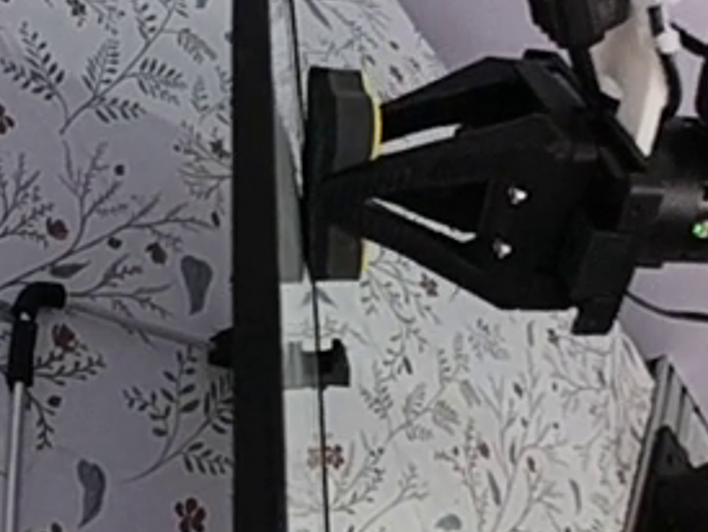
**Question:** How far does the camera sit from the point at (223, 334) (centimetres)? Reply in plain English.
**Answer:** The depth is 42.0 cm.

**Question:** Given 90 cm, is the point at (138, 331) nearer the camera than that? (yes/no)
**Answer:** Yes

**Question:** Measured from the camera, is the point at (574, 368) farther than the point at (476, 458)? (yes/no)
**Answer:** Yes

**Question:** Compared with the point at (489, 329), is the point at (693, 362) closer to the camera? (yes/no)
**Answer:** No

